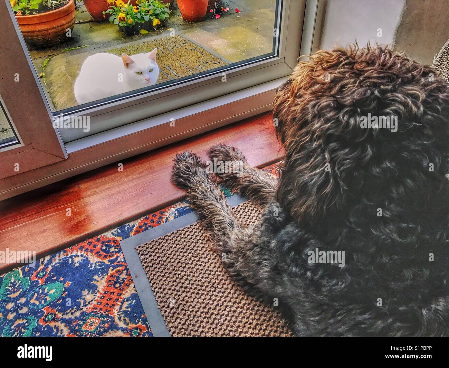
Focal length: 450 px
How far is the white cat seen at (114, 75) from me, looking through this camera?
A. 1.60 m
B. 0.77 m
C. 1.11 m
A.

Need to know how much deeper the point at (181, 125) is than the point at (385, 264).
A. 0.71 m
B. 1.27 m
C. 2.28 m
A.

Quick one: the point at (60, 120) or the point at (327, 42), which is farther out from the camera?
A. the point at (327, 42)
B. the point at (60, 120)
A.

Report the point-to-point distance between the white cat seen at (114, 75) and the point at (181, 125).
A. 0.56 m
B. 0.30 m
B.

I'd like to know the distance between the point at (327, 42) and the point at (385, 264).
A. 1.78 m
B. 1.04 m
B.

